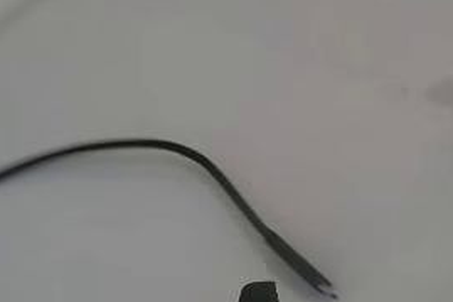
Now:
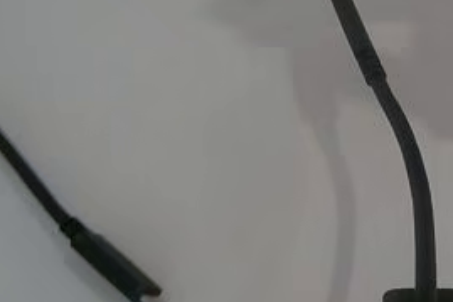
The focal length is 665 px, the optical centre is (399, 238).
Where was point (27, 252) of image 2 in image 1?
[237, 254]
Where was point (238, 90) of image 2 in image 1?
[393, 147]
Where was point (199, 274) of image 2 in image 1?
[362, 275]
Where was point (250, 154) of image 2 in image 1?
[402, 193]
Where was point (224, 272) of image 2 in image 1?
[382, 275]
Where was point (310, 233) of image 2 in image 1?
[448, 251]
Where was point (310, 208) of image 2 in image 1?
[448, 233]
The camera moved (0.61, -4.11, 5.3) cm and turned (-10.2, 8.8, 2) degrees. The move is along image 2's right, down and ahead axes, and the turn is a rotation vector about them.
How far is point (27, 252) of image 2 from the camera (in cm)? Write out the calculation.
Same point in image 1: (237, 254)
Lens distortion: small
Corrected for the turn = (237, 254) rotated by (10.2, -8.8, -2) degrees = (119, 140)
Disparity in y = 140 - 252 = -112 px
Pixels from centre = 140 - 238 = -98 px
Depth = (focal length × move down - pixels from centre × move ahead) / disparity = (665 × (-4.11) - (-98) × 5.3) / (-112) = (-2733.15 - (-519.4)) / (-112) = -2213.75 / (-112) = 19.8 cm
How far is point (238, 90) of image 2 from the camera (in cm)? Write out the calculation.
Same point in image 1: (393, 147)
Lens distortion: small
Corrected for the turn = (393, 147) rotated by (10.2, -8.8, -2) degrees = (282, 22)
Disparity in y = 22 - 90 = -68 px
Pixels from centre = 22 - 238 = -216 px
Depth = (focal length × move down - pixels from centre × move ahead) / disparity = (665 × (-4.11) - (-216) × 5.3) / (-68) = (-2733.15 - (-1144.8)) / (-68) = -1588.35 / (-68) = 23.4 cm
